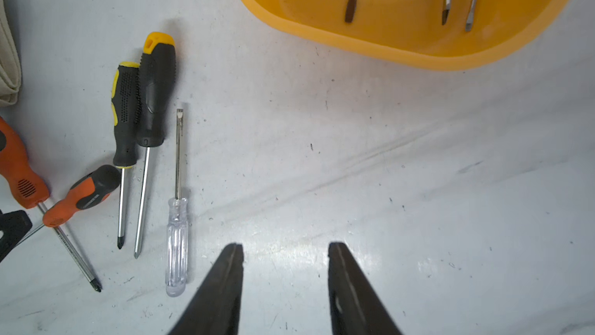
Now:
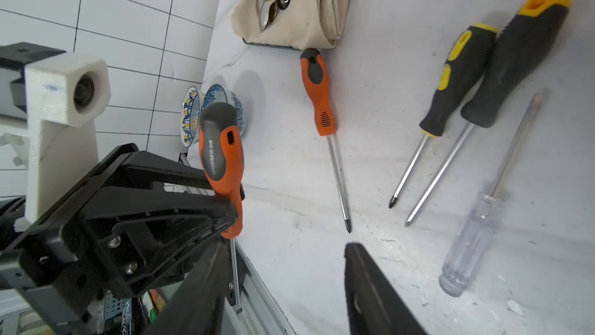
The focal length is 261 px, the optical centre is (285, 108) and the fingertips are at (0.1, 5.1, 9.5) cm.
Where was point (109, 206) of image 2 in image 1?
out of view
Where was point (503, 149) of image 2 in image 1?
[174, 158]
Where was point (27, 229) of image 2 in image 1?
out of view
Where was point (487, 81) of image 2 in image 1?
[143, 109]
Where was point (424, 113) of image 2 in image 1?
[115, 149]
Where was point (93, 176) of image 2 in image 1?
out of view
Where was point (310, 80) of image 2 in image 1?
out of view
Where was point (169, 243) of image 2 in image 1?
out of view
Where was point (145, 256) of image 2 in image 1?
out of view
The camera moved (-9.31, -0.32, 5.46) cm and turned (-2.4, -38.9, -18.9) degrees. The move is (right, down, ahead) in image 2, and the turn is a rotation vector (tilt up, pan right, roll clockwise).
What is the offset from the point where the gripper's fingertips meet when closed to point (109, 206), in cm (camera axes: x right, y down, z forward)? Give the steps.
Match in image 1: out of view, so can't triangulate
Depth by eye ≈ 13.4 cm
Right of the camera ≈ -9.0 cm
Down from the camera ≈ 4.7 cm
From the fingertips = (right, down, depth) - fingertips = (-9.0, 4.7, 13.4) - (0.1, 5.1, 9.5) = (-9.1, -0.4, 3.9) cm
If I closed now, would that point be between the fingertips? no
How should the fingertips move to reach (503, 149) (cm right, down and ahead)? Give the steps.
Match in image 1: (174, 158)
Lens distortion: small
Without the rotation = (174, 158) rotated by (2.4, 38.9, 18.9) degrees = (348, 137)
Parallax in x = 348 - 503 = -155 px
Pixels from centre = 348 - 285 = 63 px
Depth = (focal length * move right - pixels from centre * move ahead) / parallax = (261 * (-9.31) - 63 * 5.46) / (-155) = (-2429.91 - 343.98) / (-155) = -2773.89 / (-155) = 17.9 cm
Right of the camera ≈ 15.0 cm
Down from the camera ≈ 2.6 cm
From the fingertips = (right, down, depth) - fingertips = (15.0, 2.6, 17.9) - (0.1, 5.1, 9.5) = (14.9, -2.5, 8.4) cm
If I closed now, would that point be between the fingertips? no
